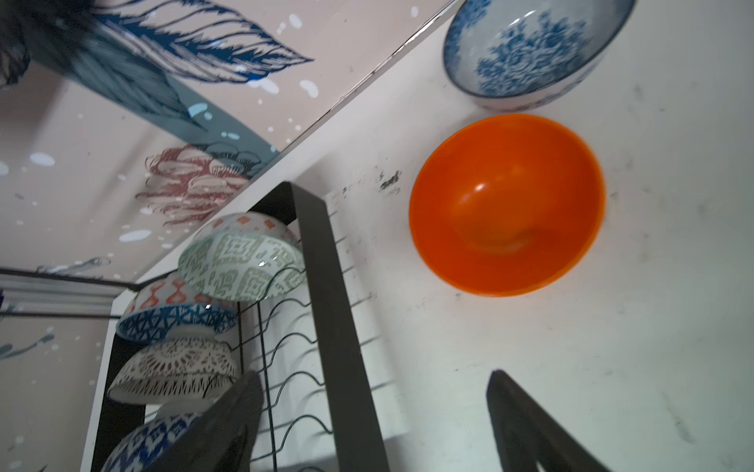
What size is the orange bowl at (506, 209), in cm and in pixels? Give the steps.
Real size ≈ 11.2 cm
Opposite edges: (467, 126), (546, 284)
Apparent size = √((546 - 467)² + (284 - 126)²) = 177 px
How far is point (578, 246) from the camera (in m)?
0.143
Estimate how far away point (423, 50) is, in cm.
30.9
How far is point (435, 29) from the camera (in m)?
0.314
